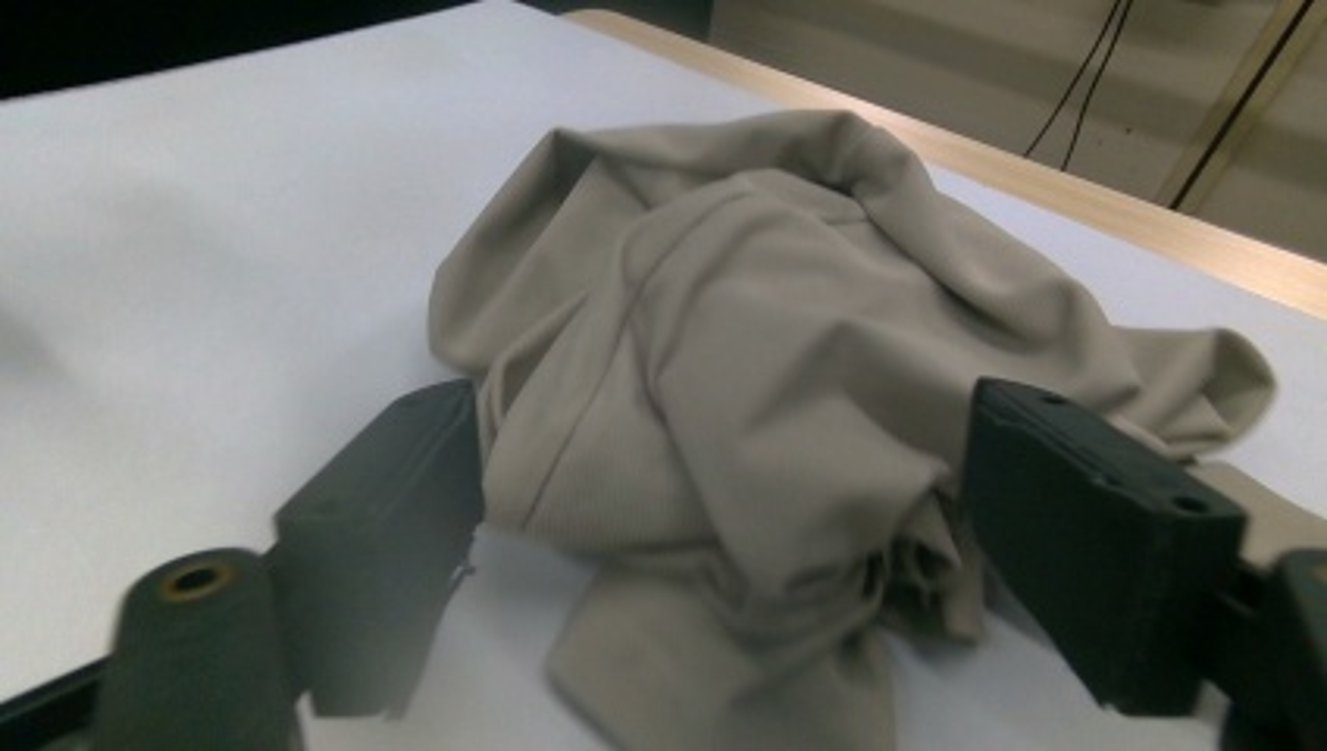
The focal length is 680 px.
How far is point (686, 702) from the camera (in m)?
0.14
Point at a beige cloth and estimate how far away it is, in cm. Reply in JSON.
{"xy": [730, 311], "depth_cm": 15.4}
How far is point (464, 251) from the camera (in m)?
0.21
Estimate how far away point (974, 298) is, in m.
0.16
